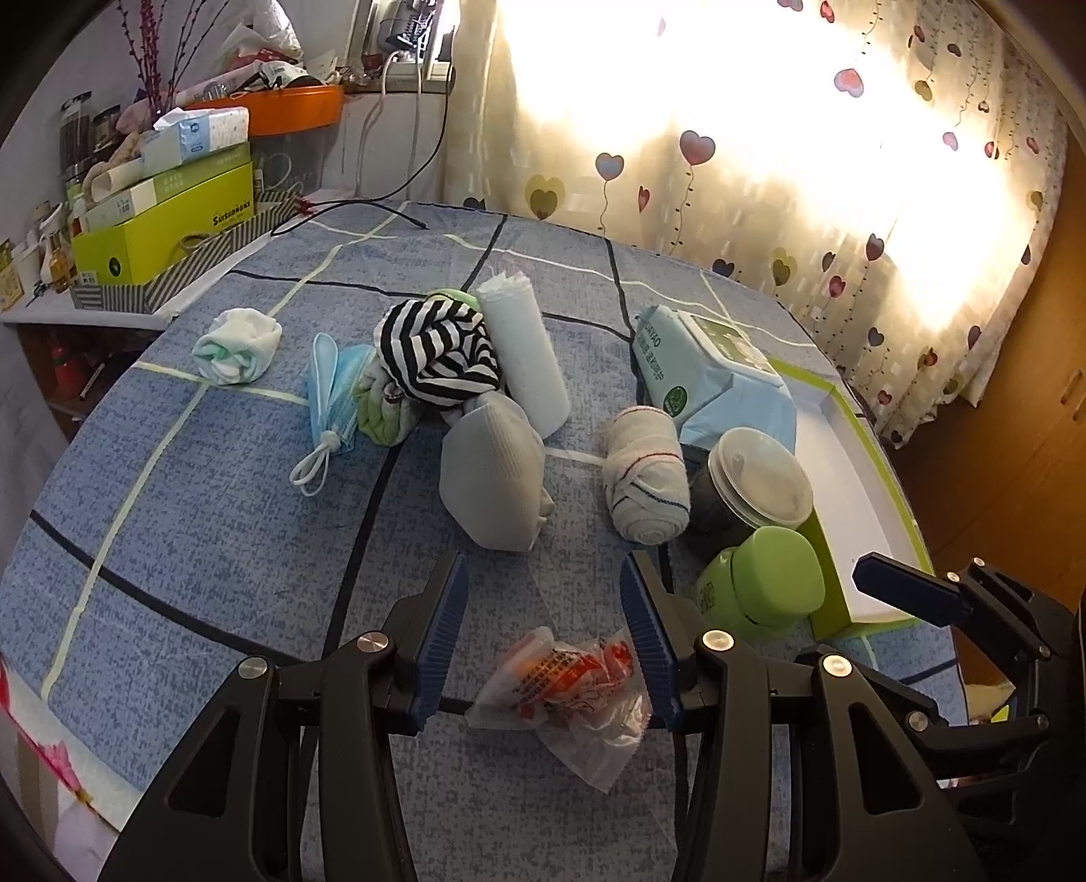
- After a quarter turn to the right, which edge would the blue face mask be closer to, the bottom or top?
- top
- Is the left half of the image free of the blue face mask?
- no
